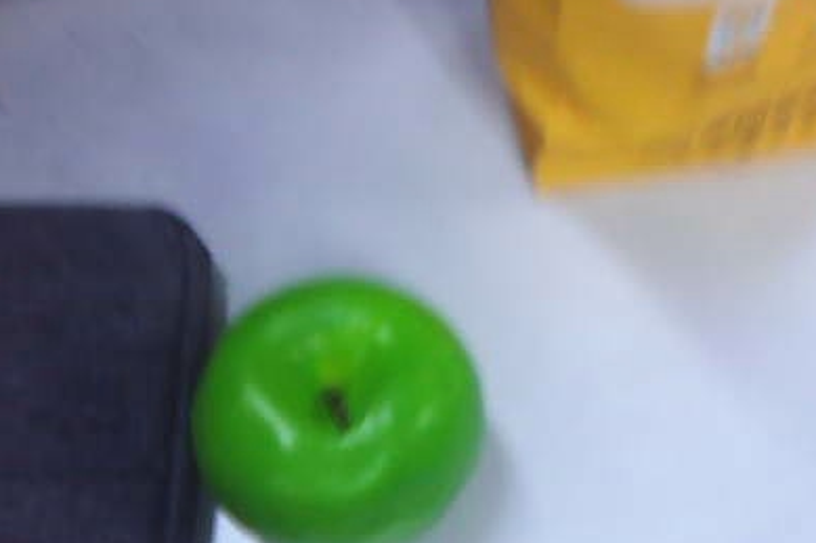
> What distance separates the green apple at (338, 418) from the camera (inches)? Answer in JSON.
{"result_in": 9.6}
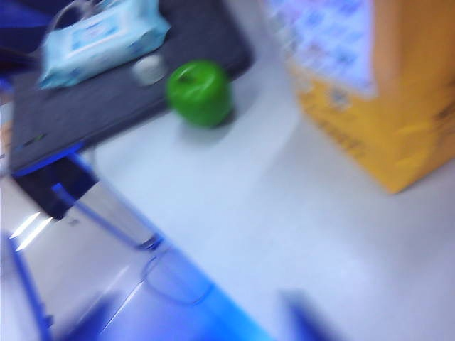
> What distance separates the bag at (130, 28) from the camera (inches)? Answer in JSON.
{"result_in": 20.4}
